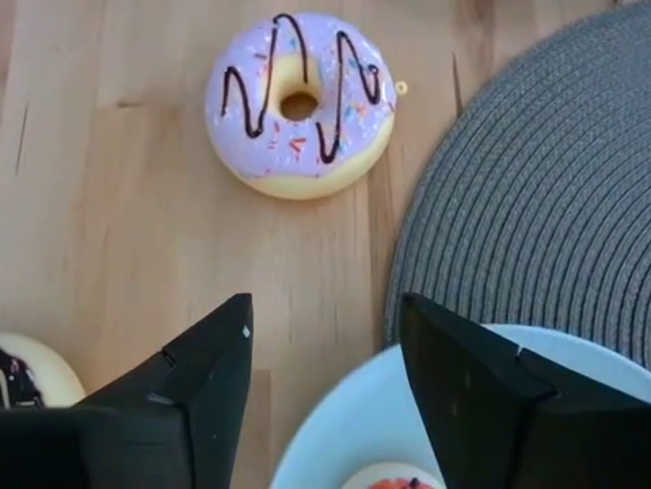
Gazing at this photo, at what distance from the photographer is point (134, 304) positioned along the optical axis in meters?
0.194

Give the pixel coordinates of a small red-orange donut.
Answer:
[393,477]

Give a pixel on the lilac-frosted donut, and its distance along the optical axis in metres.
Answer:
(299, 102), 0.205 metres

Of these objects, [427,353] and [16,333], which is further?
[16,333]

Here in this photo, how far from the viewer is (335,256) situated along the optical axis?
20.3 centimetres

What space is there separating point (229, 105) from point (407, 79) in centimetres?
9.2

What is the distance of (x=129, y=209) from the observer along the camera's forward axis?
0.201m

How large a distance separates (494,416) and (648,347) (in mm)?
176

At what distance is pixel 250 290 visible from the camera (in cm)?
19.8

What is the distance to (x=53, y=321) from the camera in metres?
0.191

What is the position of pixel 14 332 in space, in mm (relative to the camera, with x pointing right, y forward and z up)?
(-141, 189, -40)

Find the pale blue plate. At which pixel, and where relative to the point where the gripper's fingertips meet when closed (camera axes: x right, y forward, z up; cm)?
(330, 435), offset (-0.1, 7.4, -6.0)

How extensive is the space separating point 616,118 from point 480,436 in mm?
206

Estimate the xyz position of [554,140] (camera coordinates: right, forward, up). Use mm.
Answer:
(109, 218, 50)

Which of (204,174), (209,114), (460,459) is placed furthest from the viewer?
(204,174)

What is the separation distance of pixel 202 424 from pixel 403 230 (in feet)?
0.513

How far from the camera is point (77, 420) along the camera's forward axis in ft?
0.109

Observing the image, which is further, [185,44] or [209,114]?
[185,44]

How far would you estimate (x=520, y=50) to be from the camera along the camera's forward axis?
227 mm

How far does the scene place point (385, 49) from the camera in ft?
0.733
